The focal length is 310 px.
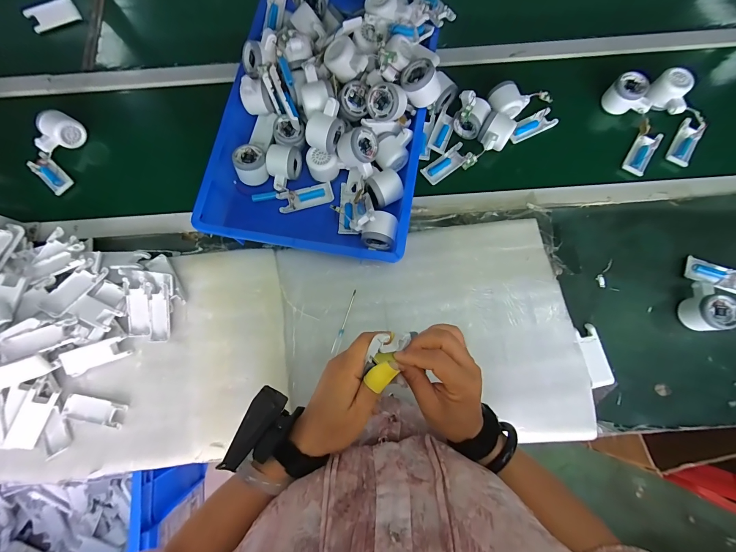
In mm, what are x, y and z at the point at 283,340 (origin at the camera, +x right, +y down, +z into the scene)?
(-149, 112, 556)

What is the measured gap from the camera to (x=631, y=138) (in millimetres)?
628

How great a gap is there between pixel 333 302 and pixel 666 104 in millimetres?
759

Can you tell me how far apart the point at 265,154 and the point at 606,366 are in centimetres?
70.5

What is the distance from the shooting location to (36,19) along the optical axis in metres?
0.702

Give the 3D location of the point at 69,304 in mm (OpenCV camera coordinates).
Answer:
(-498, 46, 525)

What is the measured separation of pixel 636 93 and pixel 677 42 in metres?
0.202

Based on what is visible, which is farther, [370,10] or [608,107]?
[608,107]

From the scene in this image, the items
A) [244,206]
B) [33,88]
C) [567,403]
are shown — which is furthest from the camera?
[33,88]

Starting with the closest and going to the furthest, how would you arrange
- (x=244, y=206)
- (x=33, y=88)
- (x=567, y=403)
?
(x=567, y=403) → (x=244, y=206) → (x=33, y=88)

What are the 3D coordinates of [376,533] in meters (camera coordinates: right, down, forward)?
(0.006, 0.185, 0.227)

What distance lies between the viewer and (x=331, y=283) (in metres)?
0.581

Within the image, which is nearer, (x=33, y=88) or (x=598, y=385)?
(x=598, y=385)

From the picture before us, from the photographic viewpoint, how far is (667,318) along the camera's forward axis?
558mm

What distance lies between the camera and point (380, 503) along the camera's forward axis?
246mm

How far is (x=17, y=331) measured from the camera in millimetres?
496

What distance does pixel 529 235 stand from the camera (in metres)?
0.586

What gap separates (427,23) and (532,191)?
0.383 m

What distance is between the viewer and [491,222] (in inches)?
23.39

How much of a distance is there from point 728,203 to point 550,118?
0.354m

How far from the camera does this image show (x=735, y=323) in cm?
49.7

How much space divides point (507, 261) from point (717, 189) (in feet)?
1.438
